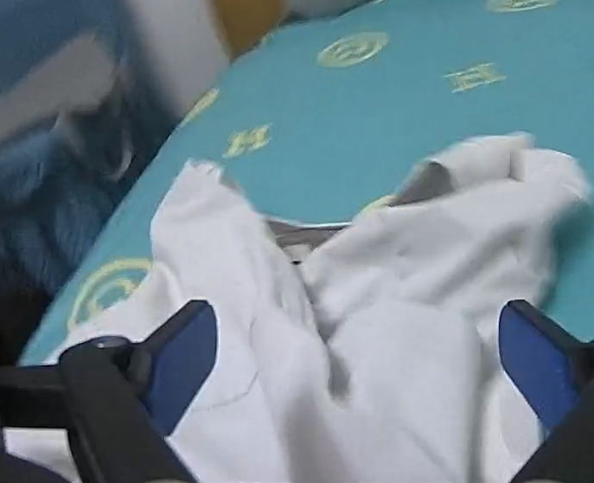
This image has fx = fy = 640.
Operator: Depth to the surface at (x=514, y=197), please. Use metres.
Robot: 0.280m
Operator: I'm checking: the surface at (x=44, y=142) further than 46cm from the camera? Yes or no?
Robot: Yes
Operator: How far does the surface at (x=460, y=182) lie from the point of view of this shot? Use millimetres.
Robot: 304mm
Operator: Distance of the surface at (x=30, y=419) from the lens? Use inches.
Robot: 3.5in
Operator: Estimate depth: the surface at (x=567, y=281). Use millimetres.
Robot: 283mm
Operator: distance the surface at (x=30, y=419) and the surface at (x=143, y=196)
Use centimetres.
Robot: 49.5cm
